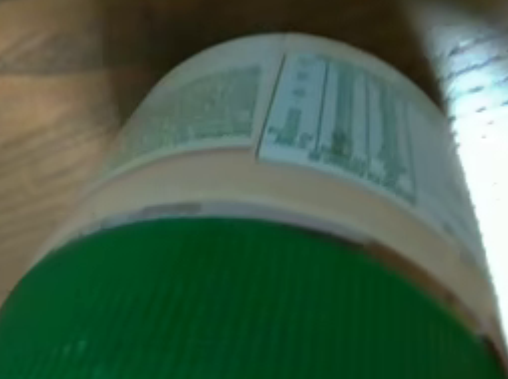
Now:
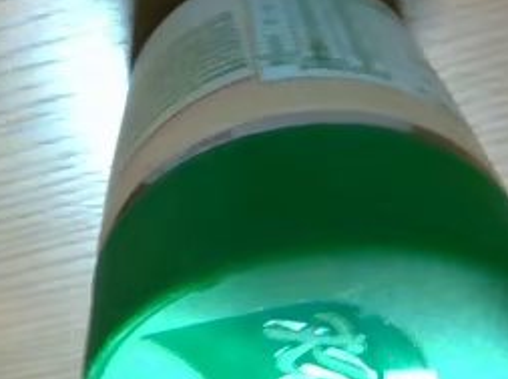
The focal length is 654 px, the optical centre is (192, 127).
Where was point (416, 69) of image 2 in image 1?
moved
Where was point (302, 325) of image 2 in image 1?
moved
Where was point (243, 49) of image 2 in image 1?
moved
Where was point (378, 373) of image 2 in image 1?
out of view
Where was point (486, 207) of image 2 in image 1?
on the gripper
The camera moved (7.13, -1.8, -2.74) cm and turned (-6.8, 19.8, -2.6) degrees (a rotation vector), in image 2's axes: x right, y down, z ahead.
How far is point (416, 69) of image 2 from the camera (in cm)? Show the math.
In image 1: it moved, so can't triangulate
Depth ≈ 11.0 cm
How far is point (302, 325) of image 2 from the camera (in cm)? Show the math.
In image 1: it moved, so can't triangulate
Depth ≈ 7.4 cm
